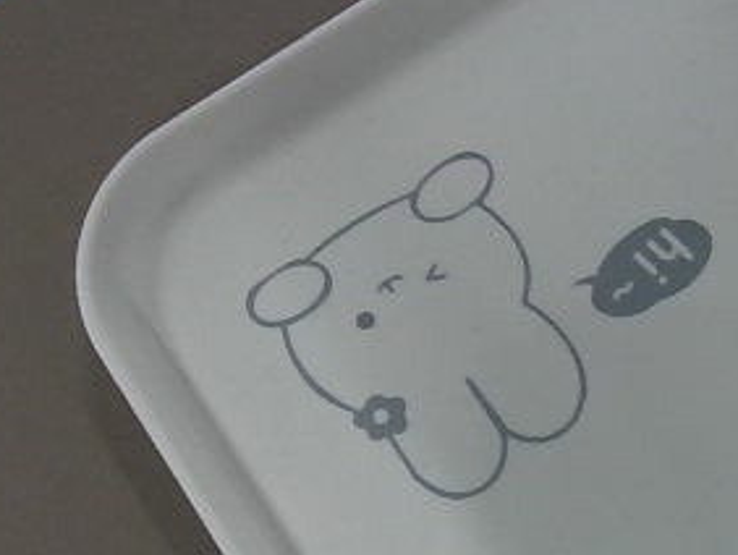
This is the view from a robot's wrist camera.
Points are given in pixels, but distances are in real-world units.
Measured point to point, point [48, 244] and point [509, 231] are 4 inches apart.
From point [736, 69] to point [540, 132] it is 2 inches.
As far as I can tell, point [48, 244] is 11 inches from the camera.
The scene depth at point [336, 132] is 11 inches.
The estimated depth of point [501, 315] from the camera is 10 inches.
